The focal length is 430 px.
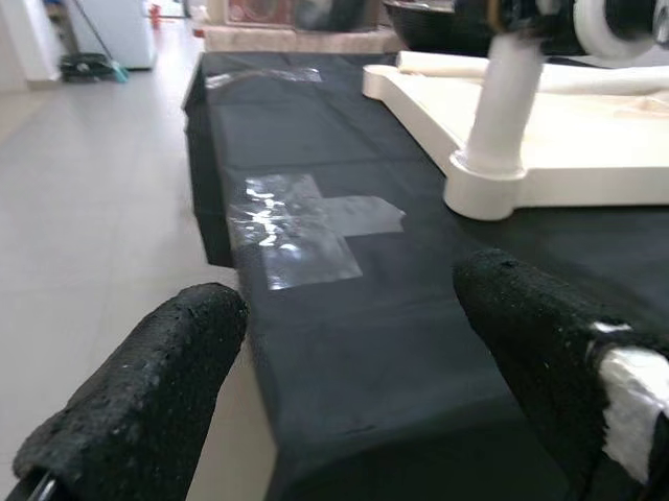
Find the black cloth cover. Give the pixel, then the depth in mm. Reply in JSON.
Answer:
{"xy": [345, 313], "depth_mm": 211}

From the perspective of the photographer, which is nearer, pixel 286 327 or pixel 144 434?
pixel 144 434

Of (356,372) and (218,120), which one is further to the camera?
(218,120)

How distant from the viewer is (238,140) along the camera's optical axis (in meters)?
0.40

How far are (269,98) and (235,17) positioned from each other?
0.70m

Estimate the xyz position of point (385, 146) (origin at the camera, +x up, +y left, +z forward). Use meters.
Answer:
(0.099, -0.043, 0.407)

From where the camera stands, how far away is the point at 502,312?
0.269 feet

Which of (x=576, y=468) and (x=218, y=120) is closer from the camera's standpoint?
(x=576, y=468)

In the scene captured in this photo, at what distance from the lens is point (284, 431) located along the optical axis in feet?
0.53

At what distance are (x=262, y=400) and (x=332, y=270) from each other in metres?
0.09

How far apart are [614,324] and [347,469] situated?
4.87 inches

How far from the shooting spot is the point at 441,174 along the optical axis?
36.0 cm

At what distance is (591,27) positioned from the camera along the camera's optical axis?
213mm

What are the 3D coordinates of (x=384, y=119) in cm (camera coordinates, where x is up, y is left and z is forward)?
(14.8, -5.0, 48.0)

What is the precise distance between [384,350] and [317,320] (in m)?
0.04

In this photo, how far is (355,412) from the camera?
0.17 meters

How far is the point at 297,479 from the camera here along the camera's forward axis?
0.497 ft

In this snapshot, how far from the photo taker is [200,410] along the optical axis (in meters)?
0.07
